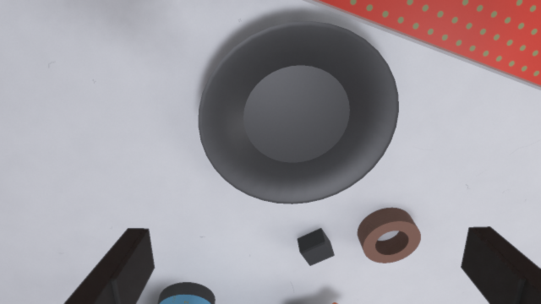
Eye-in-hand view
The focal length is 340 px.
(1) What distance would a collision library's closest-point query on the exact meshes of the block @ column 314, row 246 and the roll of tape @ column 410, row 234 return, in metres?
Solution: 0.027
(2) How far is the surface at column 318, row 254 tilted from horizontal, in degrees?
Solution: 0
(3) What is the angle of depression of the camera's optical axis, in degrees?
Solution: 58
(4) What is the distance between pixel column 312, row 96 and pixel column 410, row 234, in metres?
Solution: 0.166
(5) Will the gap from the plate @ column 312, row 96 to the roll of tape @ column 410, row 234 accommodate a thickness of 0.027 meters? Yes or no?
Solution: yes
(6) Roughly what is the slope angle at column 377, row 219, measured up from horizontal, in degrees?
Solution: 90
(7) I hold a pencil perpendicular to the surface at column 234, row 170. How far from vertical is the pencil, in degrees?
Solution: 25
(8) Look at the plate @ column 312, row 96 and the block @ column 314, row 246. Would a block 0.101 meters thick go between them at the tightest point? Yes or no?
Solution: no
